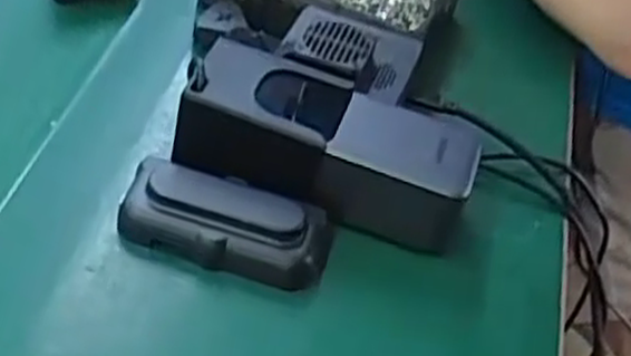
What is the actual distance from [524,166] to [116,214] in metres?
0.247

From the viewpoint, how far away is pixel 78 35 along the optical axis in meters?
0.595

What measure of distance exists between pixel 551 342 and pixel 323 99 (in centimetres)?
16.8

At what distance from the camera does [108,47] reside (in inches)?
22.61

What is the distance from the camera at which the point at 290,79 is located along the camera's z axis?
483mm

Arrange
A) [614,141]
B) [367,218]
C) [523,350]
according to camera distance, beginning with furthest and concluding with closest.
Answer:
[614,141] > [367,218] > [523,350]

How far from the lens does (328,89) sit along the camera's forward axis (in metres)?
0.481

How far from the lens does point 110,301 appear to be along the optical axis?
1.401 ft

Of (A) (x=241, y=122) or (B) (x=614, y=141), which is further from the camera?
(B) (x=614, y=141)

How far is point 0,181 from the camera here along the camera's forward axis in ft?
1.613

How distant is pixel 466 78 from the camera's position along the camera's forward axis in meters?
0.645

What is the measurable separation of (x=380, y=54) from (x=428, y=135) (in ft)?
0.234

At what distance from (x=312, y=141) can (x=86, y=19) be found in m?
0.246

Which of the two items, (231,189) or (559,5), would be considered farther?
(559,5)

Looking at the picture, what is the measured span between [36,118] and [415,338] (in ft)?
0.883

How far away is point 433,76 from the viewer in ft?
2.106

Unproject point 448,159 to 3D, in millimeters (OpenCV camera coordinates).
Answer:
(68, -10, 457)

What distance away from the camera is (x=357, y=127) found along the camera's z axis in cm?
46.1

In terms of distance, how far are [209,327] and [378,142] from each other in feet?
0.424

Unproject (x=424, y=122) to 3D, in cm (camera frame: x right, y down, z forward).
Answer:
(5.8, -3.0, 48.4)

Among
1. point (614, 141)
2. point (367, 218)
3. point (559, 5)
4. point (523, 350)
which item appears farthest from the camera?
point (614, 141)

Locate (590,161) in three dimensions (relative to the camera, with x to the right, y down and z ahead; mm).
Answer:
(219, -13, 728)
